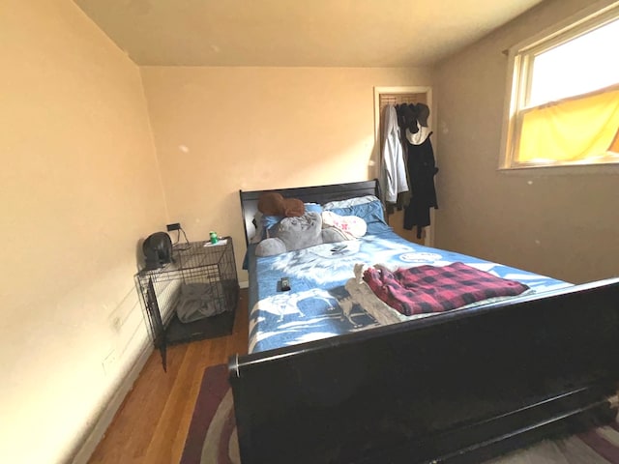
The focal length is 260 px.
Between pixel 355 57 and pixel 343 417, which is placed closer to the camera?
pixel 343 417

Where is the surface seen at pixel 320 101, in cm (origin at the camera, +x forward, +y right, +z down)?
(283, 12, -140)

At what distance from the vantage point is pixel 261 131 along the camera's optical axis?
277 centimetres

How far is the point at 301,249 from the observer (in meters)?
2.28

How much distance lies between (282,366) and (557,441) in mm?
1200

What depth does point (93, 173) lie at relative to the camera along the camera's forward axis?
62.9 inches

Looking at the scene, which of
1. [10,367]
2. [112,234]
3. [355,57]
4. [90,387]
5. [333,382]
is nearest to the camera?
[333,382]

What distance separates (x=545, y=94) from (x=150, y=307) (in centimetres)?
347

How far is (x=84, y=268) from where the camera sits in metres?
1.43

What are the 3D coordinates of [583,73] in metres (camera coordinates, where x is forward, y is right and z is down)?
(1.78, 1.85, -1.07)

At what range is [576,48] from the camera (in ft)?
5.97

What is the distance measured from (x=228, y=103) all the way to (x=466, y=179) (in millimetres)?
2569

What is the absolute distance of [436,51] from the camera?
8.51ft

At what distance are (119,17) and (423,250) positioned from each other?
2.62m

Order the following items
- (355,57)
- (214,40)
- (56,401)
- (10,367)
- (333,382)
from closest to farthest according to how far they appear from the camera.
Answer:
(333,382) < (10,367) < (56,401) < (214,40) < (355,57)

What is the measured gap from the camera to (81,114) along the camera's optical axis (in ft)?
5.08

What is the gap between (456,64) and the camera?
2.71 meters

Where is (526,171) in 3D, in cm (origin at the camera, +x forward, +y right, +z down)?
(215, 177, -49)

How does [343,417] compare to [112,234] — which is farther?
[112,234]

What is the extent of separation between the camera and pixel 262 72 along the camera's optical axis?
105 inches

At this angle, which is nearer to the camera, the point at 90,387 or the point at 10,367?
the point at 10,367

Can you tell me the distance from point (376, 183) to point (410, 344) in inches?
96.1

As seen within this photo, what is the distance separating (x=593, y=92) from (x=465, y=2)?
1.02 meters
